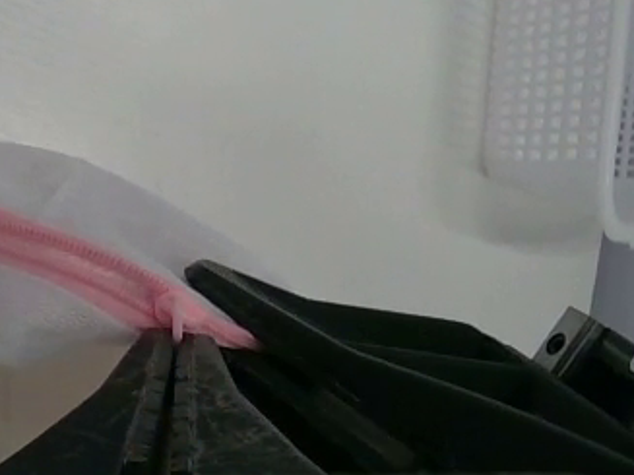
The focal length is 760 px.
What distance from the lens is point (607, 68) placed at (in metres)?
0.492

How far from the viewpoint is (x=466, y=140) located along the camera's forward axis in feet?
1.839

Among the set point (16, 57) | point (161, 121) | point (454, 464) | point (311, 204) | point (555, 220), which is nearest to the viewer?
point (454, 464)

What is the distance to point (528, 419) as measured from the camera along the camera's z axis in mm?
137

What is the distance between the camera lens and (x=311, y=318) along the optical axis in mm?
177

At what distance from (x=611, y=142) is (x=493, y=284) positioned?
0.160m

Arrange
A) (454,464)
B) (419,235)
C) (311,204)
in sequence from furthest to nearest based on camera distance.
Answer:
(419,235), (311,204), (454,464)

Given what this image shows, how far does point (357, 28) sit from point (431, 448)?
354mm

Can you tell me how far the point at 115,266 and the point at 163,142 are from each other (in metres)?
0.207

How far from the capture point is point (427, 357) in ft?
0.560

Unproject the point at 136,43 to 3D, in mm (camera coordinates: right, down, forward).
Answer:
(-81, -87, 337)

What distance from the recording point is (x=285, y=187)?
0.420 meters

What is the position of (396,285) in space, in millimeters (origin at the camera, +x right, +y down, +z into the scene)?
(50, 32, 509)

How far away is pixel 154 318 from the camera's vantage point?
0.496 feet

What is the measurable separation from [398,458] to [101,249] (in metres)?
0.073

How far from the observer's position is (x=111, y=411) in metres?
0.096

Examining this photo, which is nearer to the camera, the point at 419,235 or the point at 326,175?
the point at 326,175

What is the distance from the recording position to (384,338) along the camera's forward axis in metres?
0.188

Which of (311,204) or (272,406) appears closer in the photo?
(272,406)

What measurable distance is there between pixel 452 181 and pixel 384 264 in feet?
0.303

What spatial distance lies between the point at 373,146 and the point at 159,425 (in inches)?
15.50

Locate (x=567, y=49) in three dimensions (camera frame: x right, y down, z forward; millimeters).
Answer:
(158, -120, 517)

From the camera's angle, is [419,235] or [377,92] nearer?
[377,92]
